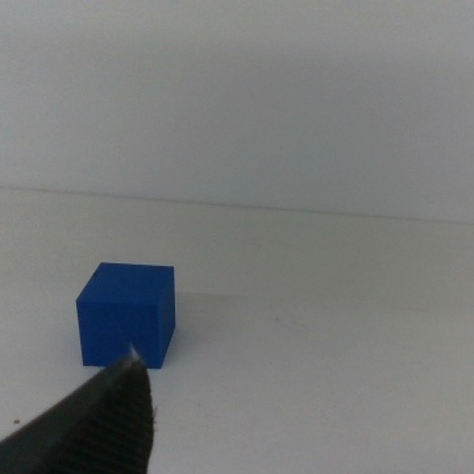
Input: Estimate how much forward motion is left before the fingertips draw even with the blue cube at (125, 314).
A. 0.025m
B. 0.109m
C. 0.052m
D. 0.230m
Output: D
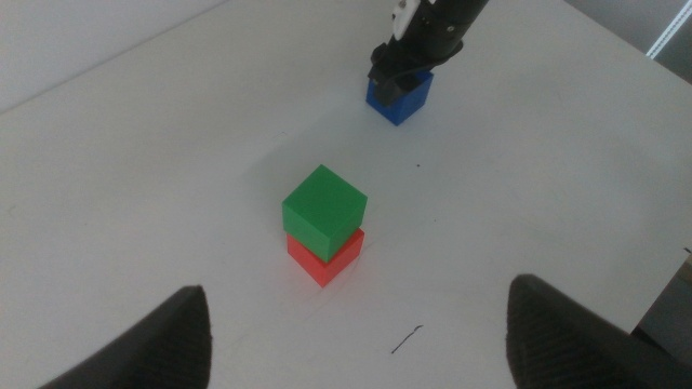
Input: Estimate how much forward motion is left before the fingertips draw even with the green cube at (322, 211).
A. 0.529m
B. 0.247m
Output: B
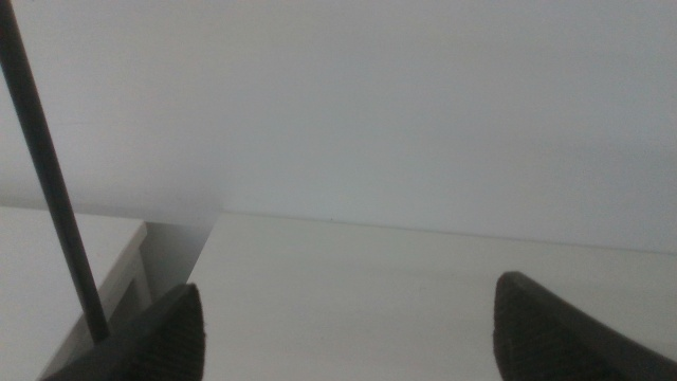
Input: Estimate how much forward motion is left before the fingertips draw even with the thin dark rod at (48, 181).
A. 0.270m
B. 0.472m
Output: A
